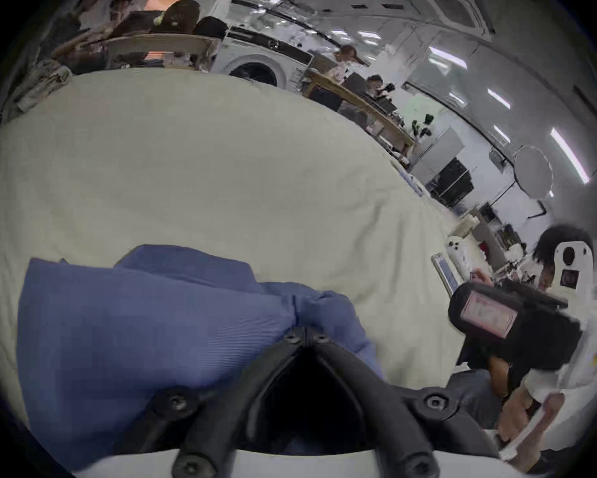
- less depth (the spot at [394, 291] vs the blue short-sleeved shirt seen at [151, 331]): the blue short-sleeved shirt seen at [151, 331]
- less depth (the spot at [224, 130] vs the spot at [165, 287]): the spot at [165, 287]
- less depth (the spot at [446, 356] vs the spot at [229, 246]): the spot at [229, 246]
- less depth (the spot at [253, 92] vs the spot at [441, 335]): the spot at [441, 335]
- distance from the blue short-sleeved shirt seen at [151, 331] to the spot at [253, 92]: 24.3 inches
